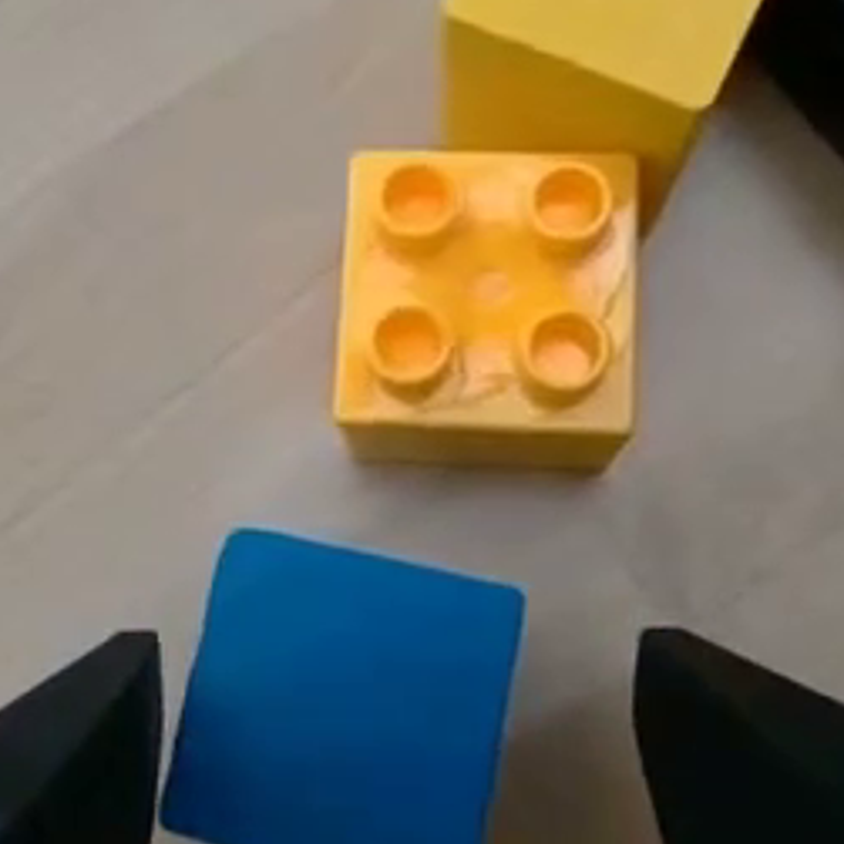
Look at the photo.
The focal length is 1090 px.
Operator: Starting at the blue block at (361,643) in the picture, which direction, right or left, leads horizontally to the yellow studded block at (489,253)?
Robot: right
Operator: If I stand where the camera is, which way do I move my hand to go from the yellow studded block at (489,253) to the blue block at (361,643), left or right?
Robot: left
